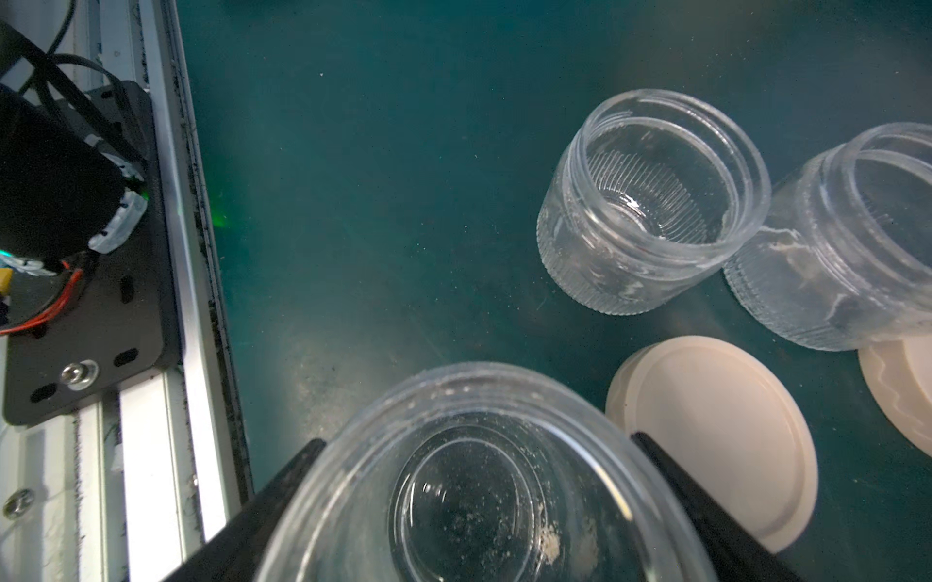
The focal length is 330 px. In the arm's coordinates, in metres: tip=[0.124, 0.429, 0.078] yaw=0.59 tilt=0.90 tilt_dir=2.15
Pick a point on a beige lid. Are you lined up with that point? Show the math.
Beige lid: at (694, 393)
Spot straight below the gripper: (466, 450)
Error right in the picture ≈ 0.102 m
Error up in the picture ≈ 0.022 m
Picture right, in the arm's axes = (cos(yaw), sin(yaw)) = (cos(0.59), sin(0.59)) = (0.831, 0.556)
Picture up, in the arm's axes = (-sin(yaw), cos(yaw)) = (-0.556, 0.831)
Move = error right · picture right + error up · picture up = 0.102 · (0.831, 0.556) + 0.022 · (-0.556, 0.831) = (0.073, 0.075) m
New position = tip + move = (0.124, 0.429) + (0.073, 0.075) = (0.197, 0.504) m
Distance to move = √(0.073² + 0.075²) = 0.105 m
Lined up (within 0.02 m)? 0.105 ≥ 0.02, so no
